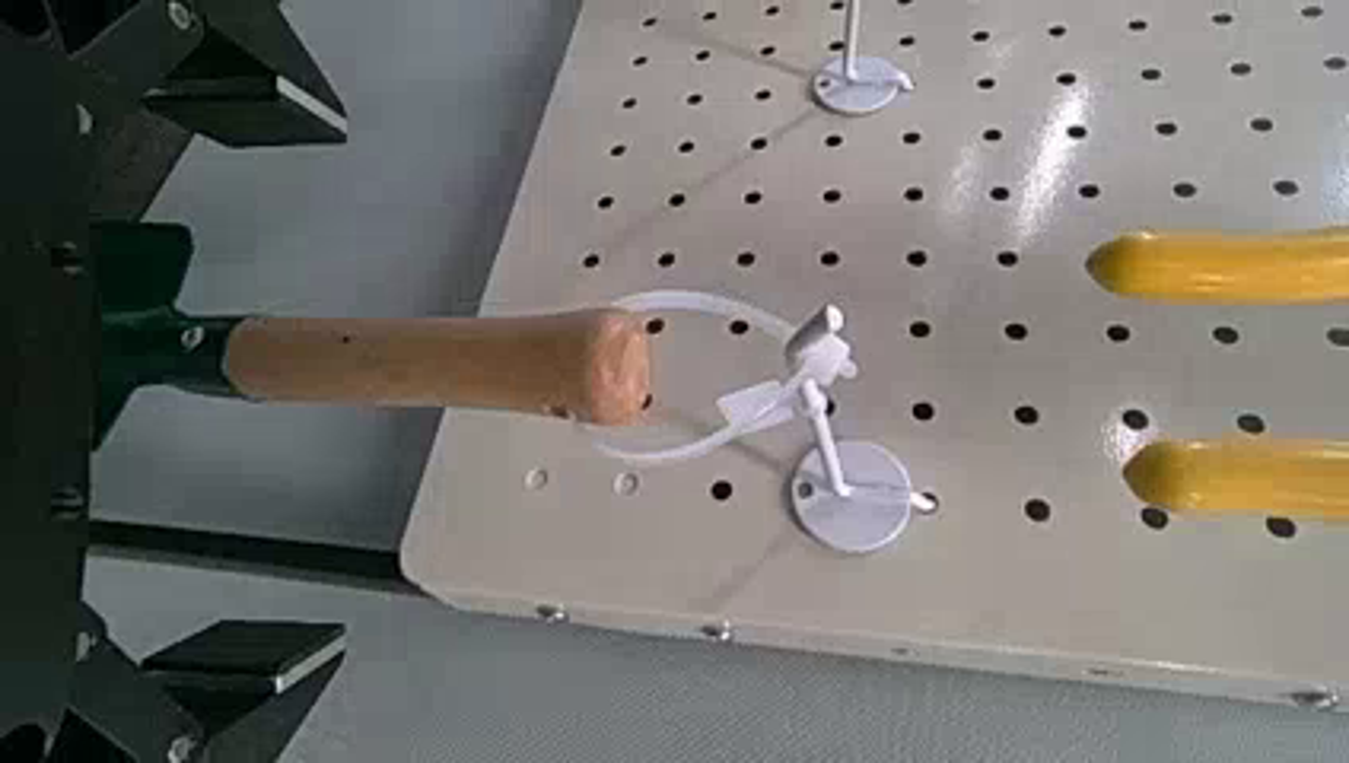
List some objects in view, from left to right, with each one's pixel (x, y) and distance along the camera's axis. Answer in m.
1. wooden handle garden trowel: [593, 364], 0.110 m
2. beige pegboard: [682, 144], 0.280 m
3. white metal hook: [851, 84], 0.276 m
4. yellow handle tool: [1143, 265], 0.118 m
5. yellow handle tool: [1293, 478], 0.099 m

